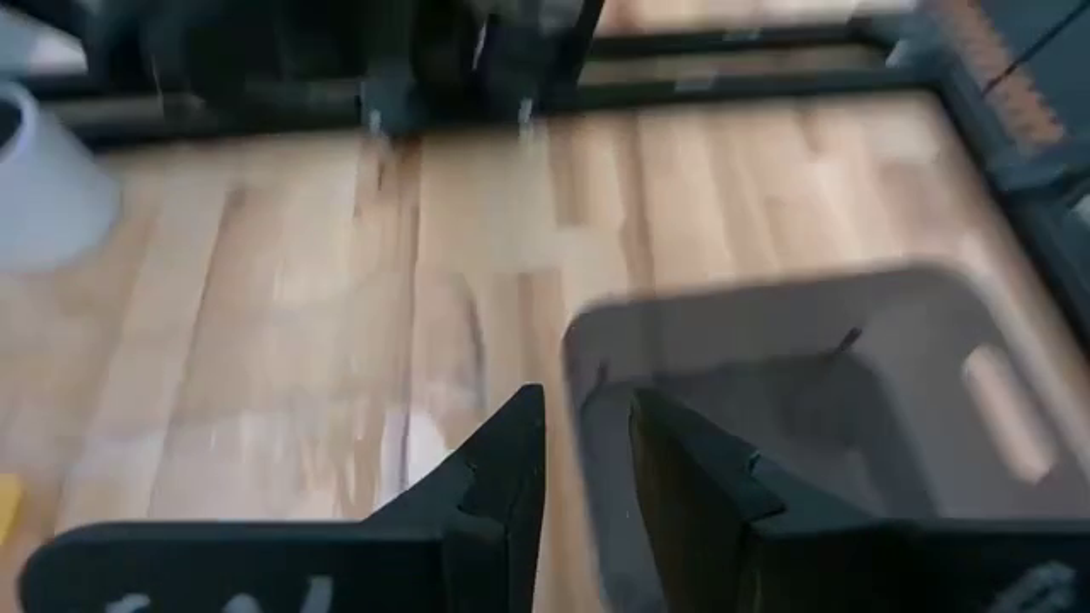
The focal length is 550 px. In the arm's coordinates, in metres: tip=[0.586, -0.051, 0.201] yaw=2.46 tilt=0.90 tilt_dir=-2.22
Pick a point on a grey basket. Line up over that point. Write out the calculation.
Grey basket: pixel (801, 409)
Going straight down, the gripper lands at: (577, 548)
Gap right in the image: about 0.125 m
Gap up in the image: about 0.071 m
Image right, in the arm's axes = (cos(yaw), sin(yaw)) = (cos(2.46), sin(2.46)) = (-0.777, 0.630)
Image up, in the arm's axes = (-sin(yaw), cos(yaw)) = (-0.630, -0.777)
Move = gap right * image right + gap up * image up = 0.125 * (-0.777, 0.630) + 0.071 * (-0.630, -0.777) = (-0.142, 0.024) m
Goal = tip + move = (0.586, -0.051) + (-0.142, 0.024) = (0.444, -0.027) m
Length of the move = sqrt((-0.142)^2 + 0.024^2) = 0.144 m
Already lined up (within 0.02 m)? 0.144 >= 0.02, so no
